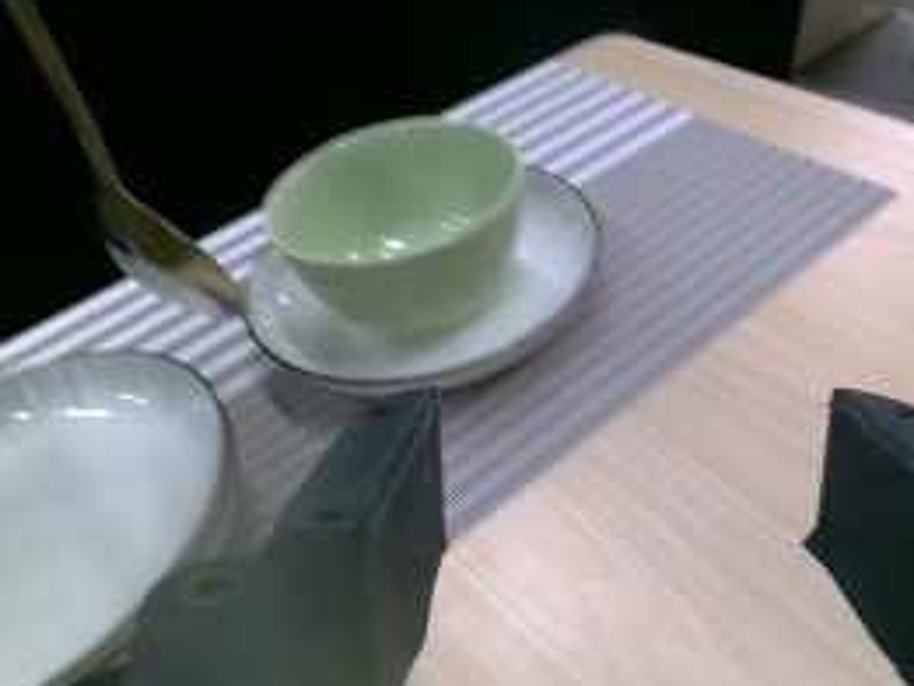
how wide the bowl at pixel <393, 204> is?
A. 193 mm
B. 117 mm
-> B
Where along the depth axis is the bowl at pixel <393, 204>, counting from the camera?
A. 1357 mm
B. 406 mm
C. 742 mm
-> B
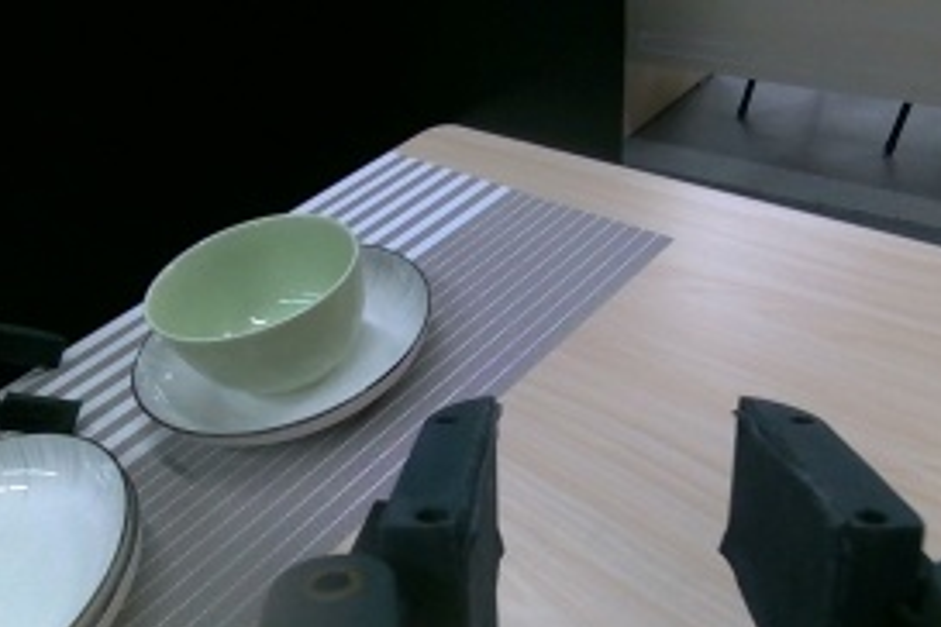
Where along the depth axis is the striped placemat, counting from the camera?
A. 268 mm
B. 577 mm
C. 183 mm
D. 393 mm
-> D
